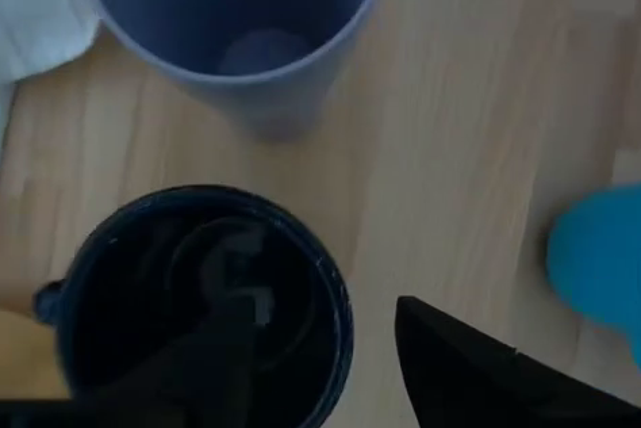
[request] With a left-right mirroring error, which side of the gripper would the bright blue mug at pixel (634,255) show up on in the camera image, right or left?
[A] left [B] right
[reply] A
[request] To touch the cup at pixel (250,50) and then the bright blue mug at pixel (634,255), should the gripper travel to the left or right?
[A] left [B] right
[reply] B
